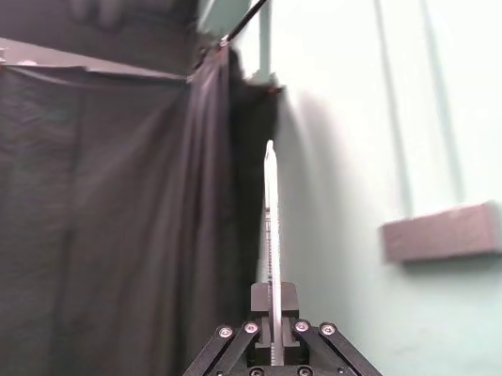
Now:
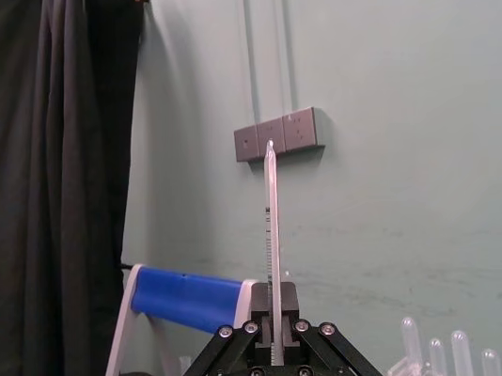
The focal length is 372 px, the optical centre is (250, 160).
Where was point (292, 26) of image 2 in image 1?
[450, 105]
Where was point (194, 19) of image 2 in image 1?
[330, 104]
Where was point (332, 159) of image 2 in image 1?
out of view
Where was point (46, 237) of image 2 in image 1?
[177, 329]
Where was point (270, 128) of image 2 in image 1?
[427, 224]
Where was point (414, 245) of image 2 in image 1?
out of view
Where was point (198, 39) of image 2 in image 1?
[335, 124]
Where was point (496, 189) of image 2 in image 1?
out of view
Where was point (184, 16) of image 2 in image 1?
[320, 102]
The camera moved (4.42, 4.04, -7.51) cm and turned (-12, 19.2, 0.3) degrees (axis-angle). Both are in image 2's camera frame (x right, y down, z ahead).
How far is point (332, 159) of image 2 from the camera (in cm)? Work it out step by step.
In image 1: out of view, so can't triangulate
Estimated depth ≈ 81.9 cm
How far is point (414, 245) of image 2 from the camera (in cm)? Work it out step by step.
In image 1: out of view, so can't triangulate
Estimated depth ≈ 68.7 cm
